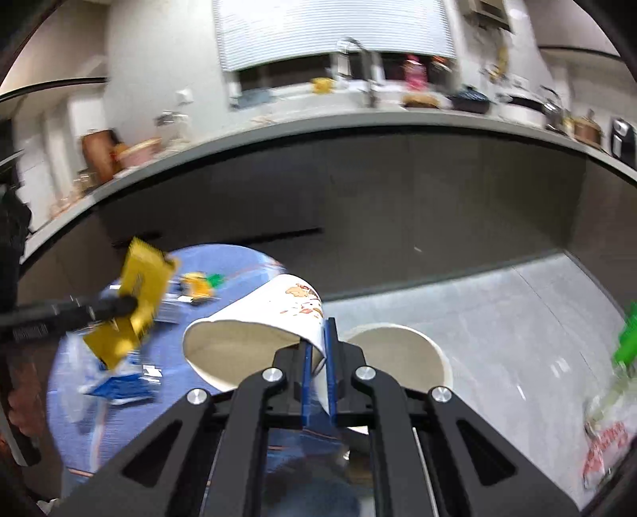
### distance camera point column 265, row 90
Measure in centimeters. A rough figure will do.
roughly 109 centimetres

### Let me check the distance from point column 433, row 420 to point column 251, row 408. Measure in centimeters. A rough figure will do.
roughly 6 centimetres

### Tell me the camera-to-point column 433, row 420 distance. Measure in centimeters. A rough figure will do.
roughly 6 centimetres

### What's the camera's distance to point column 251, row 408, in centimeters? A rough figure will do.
roughly 6 centimetres

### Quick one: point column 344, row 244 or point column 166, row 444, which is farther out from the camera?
point column 344, row 244

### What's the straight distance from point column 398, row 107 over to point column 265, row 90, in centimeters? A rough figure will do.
roughly 74 centimetres

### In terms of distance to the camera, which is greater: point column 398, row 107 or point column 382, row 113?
point column 398, row 107

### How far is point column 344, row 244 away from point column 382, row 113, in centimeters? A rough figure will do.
roughly 52 centimetres

